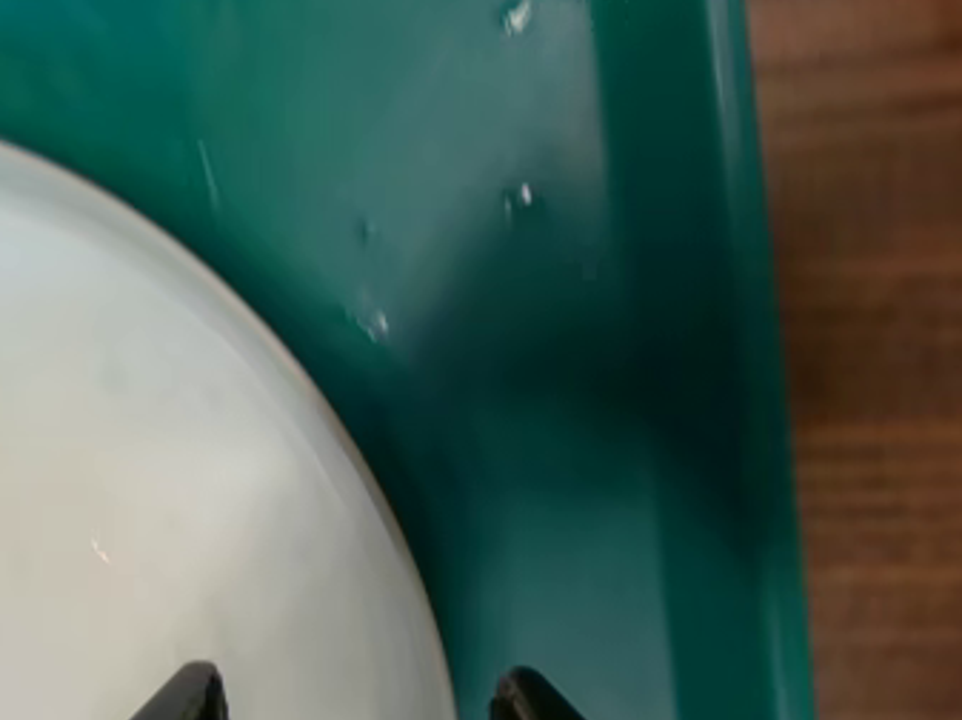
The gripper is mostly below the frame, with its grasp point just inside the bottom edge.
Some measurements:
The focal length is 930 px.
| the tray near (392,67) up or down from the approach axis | Up. |
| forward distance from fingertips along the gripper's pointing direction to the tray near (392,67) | 66 millimeters. |
